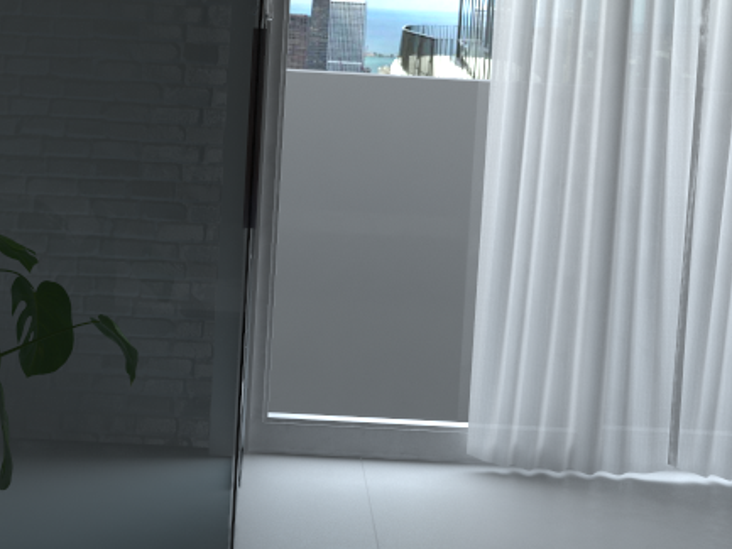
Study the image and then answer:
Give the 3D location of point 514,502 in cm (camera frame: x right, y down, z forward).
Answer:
(41, 63, 424)

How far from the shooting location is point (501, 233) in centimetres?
442

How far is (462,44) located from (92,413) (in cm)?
177

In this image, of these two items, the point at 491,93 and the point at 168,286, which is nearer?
the point at 168,286

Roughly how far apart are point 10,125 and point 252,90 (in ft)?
1.74

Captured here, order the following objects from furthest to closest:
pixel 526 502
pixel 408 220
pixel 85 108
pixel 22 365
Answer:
pixel 408 220 → pixel 526 502 → pixel 85 108 → pixel 22 365

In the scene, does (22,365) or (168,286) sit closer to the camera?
(22,365)

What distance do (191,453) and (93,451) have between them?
0.22m

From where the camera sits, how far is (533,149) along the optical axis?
439 centimetres

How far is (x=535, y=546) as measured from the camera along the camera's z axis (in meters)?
3.88

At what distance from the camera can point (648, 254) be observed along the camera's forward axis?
14.6 feet

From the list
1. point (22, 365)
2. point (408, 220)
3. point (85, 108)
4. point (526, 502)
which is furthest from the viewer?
point (408, 220)

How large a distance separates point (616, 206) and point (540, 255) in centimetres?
26

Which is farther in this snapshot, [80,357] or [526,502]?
[526,502]

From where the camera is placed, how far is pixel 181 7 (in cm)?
315

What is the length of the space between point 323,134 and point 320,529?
4.01ft

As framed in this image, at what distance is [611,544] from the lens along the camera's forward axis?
3.93m

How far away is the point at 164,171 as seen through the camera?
3.21 metres

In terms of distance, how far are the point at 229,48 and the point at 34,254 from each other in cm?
61

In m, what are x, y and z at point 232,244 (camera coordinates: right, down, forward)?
(-0.29, -0.07, 3.24)

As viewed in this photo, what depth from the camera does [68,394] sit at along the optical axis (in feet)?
10.7

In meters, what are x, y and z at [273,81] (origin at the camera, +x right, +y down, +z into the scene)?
(-0.27, -0.57, 4.38)

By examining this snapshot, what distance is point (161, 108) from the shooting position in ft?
10.5
